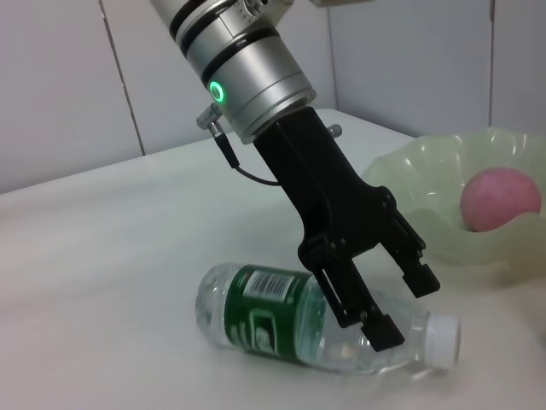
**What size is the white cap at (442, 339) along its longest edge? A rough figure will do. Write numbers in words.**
thirty-three millimetres

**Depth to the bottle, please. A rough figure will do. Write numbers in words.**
three hundred fifty millimetres

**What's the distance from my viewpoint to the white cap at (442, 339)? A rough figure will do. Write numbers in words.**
three hundred twenty-five millimetres

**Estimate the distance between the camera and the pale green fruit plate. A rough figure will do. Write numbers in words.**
five hundred forty-nine millimetres

